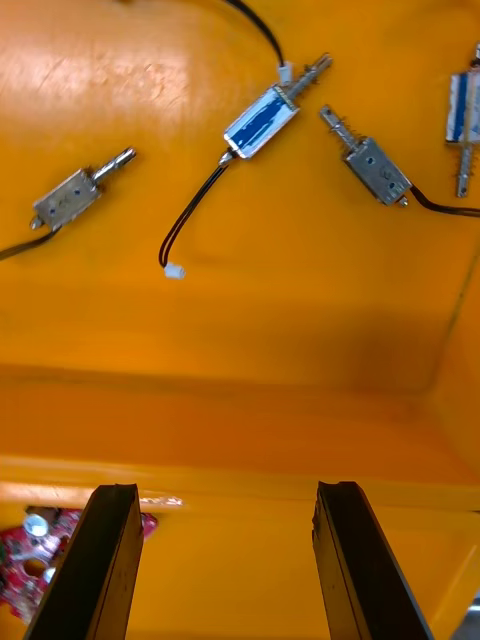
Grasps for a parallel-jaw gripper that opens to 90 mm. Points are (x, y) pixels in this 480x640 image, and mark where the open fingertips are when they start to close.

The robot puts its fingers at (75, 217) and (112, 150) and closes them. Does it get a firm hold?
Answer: No

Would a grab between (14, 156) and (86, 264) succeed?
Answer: Yes

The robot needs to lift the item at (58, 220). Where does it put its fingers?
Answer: [[66, 149], [118, 218]]

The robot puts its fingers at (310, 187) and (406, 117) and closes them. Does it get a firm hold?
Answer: Yes

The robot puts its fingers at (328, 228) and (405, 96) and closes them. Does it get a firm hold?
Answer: Yes

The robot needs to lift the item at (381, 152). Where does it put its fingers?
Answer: [[325, 184], [386, 123]]

